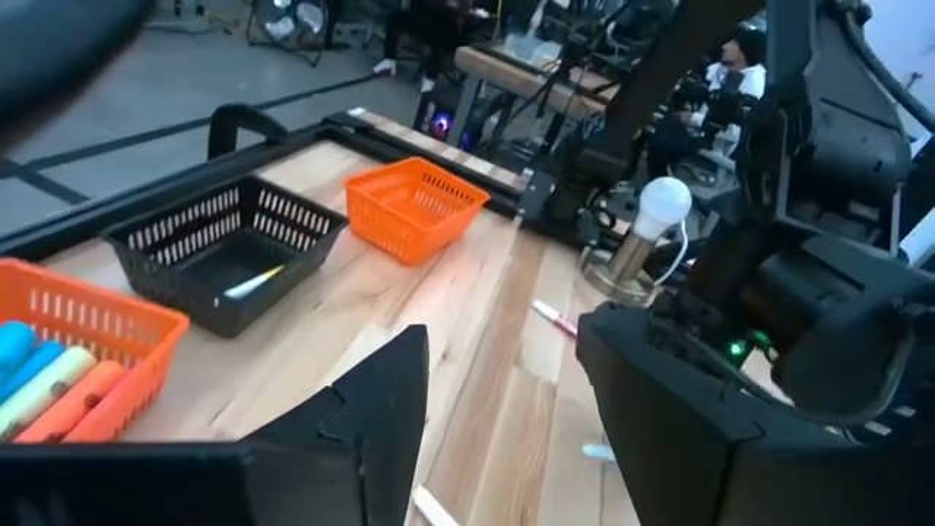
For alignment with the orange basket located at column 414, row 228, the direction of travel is left.
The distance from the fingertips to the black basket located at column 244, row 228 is 41 cm.
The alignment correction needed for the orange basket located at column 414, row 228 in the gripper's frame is 7 cm to the left and 7 cm down.
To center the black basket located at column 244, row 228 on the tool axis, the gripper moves 23 cm to the left and 6 cm down.
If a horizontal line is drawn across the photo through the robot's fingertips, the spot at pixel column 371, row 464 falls below it.
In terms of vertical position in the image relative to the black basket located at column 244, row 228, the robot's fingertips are further down.
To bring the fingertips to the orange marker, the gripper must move 22 cm to the left, 10 cm down and 11 cm forward.
